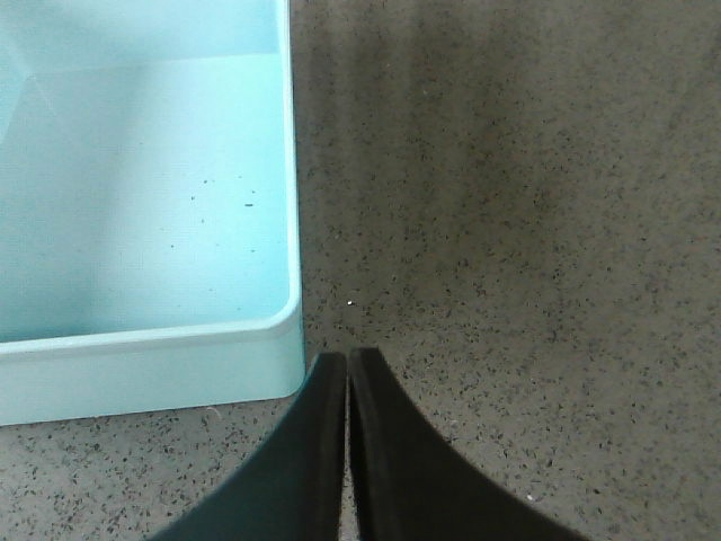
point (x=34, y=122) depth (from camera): 0.424 metres
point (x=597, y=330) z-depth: 0.314 metres
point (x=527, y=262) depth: 0.341 metres
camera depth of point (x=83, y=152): 0.403 metres
